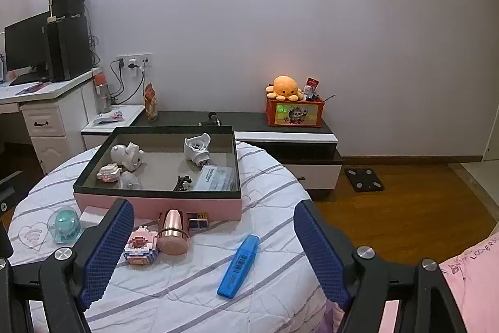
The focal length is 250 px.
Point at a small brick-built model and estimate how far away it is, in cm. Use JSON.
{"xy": [108, 173], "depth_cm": 45.3}
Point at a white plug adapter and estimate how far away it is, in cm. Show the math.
Location: (198, 149)
Opposite edges: (197, 136), (197, 167)
Size in the image = 167 - 136 = 31 px
Actual size: about 6.6 cm
Distance from the camera = focal length * actual size / size in the image = 250 * 6.6 / 31 = 53.2 cm
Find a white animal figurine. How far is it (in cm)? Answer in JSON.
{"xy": [127, 155], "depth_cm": 48.8}
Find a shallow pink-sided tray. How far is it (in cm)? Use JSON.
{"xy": [156, 201], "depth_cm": 37.2}
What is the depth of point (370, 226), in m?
1.166
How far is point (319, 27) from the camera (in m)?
1.343
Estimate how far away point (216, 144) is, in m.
0.579
